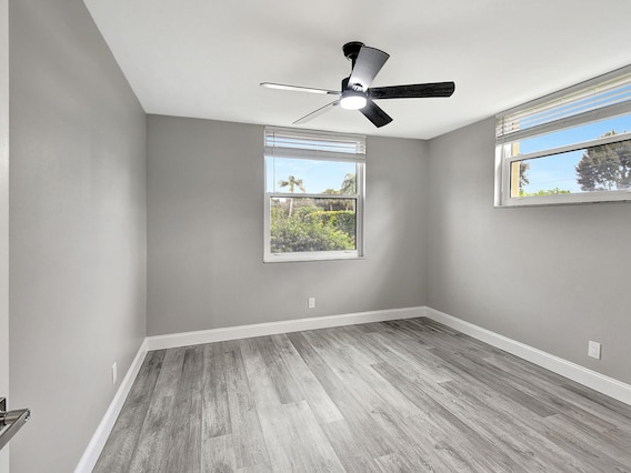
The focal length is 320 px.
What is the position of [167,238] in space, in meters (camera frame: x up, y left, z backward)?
(-0.02, 1.57, -3.44)

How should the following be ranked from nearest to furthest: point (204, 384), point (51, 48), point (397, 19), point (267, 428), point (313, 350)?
point (51, 48) < point (397, 19) < point (267, 428) < point (204, 384) < point (313, 350)

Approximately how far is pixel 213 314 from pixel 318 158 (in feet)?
7.19

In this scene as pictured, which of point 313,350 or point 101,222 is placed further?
point 313,350

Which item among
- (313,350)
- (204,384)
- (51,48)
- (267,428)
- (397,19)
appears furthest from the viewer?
(313,350)

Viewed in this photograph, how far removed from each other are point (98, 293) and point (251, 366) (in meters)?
1.56

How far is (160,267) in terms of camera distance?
343 cm

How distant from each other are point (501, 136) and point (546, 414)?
2.57 metres

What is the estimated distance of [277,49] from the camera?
214cm

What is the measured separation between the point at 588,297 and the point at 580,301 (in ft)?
0.23

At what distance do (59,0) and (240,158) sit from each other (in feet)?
7.48

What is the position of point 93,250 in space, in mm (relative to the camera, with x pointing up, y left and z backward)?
(-77, 1240, -1820)

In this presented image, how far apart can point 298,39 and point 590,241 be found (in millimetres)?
2736

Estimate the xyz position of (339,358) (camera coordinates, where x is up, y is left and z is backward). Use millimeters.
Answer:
(-1199, -235, -3194)

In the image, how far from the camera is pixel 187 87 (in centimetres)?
270

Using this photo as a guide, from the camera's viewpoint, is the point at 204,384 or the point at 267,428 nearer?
the point at 267,428

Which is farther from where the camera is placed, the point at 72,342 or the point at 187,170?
the point at 187,170

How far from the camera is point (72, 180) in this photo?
154 cm

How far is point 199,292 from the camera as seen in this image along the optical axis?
3558 mm

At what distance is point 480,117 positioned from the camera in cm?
348

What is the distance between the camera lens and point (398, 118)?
3.49 m

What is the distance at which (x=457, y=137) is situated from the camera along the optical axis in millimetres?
3949

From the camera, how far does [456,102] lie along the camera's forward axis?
120 inches
